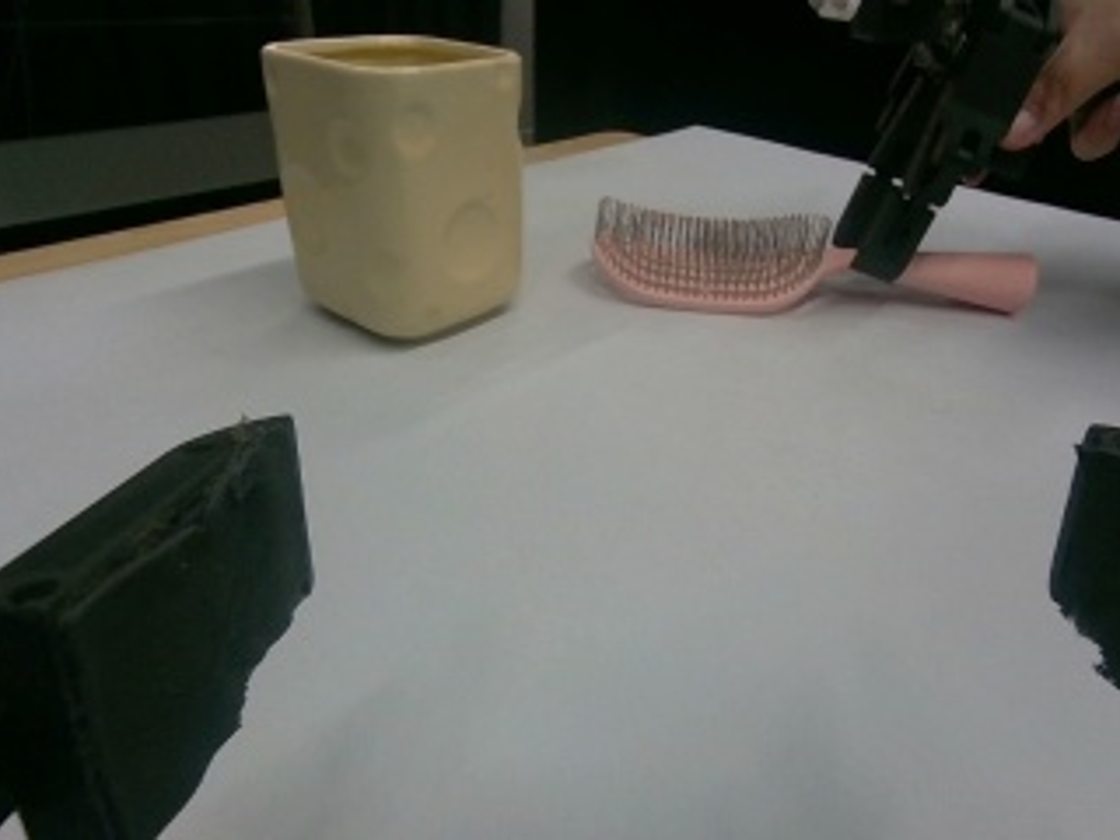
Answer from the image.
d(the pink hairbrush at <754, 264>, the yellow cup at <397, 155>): 18 centimeters
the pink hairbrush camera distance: 37 centimeters
